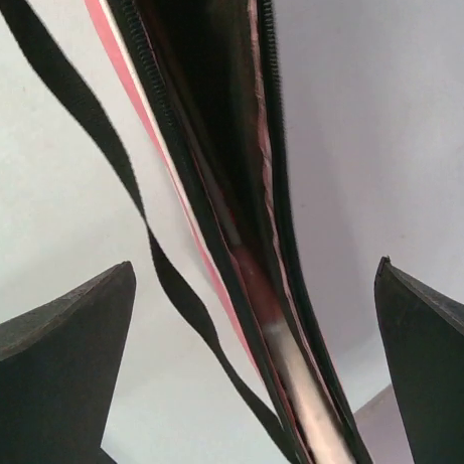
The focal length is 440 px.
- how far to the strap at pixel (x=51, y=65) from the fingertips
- The gap is 241 mm.
